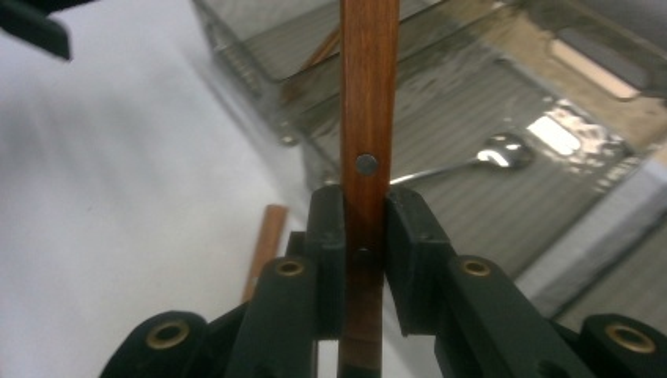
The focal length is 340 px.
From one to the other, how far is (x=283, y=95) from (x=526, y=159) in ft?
0.698

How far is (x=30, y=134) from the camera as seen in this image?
304 millimetres

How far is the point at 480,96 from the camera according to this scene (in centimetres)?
33.2

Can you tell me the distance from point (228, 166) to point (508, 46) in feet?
0.993

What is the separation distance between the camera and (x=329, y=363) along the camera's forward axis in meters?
0.220

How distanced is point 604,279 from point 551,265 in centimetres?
3.7

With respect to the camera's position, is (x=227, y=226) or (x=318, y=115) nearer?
(x=318, y=115)

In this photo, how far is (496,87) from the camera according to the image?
339 mm

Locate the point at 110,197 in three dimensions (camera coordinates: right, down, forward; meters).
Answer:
(-0.180, 0.007, 0.275)

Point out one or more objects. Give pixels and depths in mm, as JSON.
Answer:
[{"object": "metal spoon", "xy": [505, 150], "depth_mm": 298}, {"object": "riveted handle", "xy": [365, 118], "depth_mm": 82}]

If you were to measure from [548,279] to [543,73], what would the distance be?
206 mm

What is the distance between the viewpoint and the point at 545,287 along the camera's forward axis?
24.3 cm

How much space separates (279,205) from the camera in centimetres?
27.3

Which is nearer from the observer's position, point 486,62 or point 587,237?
point 587,237

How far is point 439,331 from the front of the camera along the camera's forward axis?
7.2 centimetres

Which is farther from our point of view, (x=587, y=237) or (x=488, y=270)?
(x=587, y=237)

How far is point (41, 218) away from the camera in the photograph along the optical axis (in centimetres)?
26.6

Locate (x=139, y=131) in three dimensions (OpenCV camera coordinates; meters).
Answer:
(-0.176, -0.052, 0.308)
